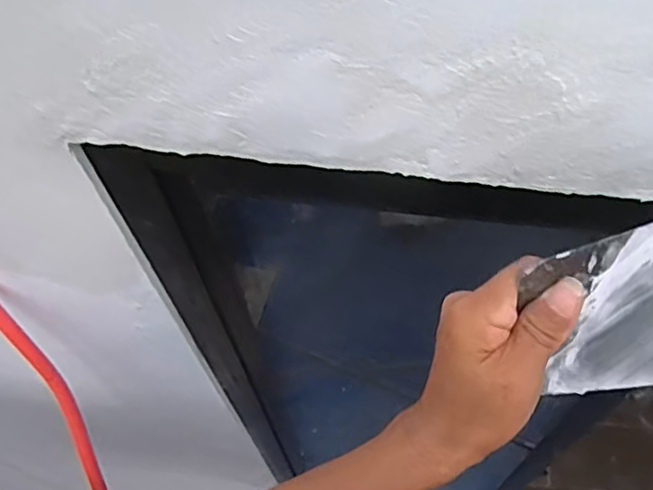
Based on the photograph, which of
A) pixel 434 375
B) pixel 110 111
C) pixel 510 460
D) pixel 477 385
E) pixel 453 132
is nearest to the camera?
pixel 477 385

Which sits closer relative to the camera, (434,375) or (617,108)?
(434,375)

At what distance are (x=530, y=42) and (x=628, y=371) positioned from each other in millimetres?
213

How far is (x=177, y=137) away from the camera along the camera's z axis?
505 mm

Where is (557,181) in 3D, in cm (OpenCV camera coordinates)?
(18.0, -4.8, 47.1)

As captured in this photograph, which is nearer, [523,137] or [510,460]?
[523,137]

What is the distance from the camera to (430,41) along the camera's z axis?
38.9 centimetres

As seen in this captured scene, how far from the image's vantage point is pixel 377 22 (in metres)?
0.392

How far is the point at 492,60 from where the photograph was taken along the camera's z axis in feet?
1.284

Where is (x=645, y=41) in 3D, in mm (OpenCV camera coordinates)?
(187, -118, 358)

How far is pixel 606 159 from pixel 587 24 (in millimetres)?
119

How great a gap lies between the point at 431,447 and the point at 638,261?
0.145 m

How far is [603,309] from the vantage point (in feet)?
1.067

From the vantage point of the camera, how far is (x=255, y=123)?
1.571 ft

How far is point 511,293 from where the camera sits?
307 millimetres

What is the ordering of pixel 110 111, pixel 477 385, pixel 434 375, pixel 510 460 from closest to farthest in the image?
pixel 477 385 < pixel 434 375 < pixel 110 111 < pixel 510 460

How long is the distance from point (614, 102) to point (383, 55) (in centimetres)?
15.3

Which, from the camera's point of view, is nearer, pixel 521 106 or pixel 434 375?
pixel 434 375

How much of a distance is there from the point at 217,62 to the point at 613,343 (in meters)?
0.317

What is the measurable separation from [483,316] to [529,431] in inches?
83.89

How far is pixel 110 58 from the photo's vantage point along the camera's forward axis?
1.482 ft

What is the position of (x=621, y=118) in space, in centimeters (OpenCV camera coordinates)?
(19.8, -8.4, 40.6)

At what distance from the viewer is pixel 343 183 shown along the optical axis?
78.5cm
